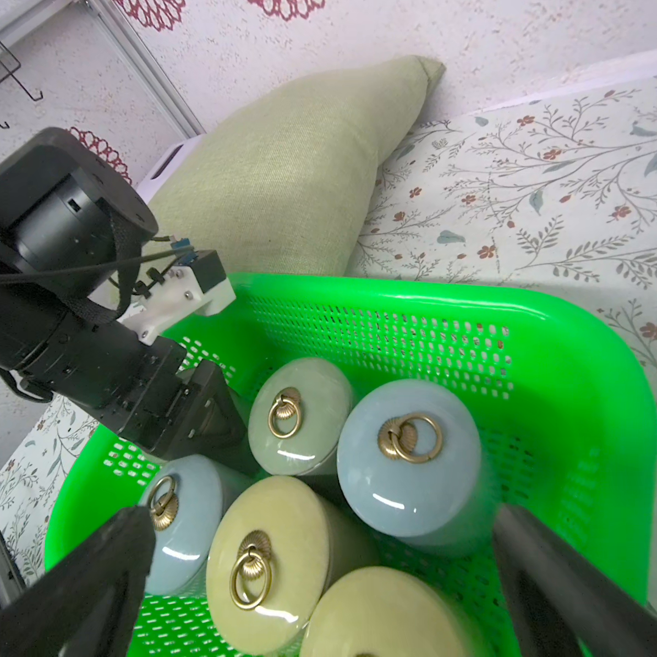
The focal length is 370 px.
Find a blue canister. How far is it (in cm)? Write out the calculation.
Pixel: (420, 488)
Edges: (346, 499), (482, 449)
Span in pixels = sqrt((482 - 346)^2 + (499 - 449)^2) = 145 px
Actual span ≈ 7.5 cm
Depth = focal length * actual span / span in pixels = 370 * 7.5 / 145 = 19.1 cm
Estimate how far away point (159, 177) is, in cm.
68.3
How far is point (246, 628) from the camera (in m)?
0.183
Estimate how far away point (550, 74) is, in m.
0.461
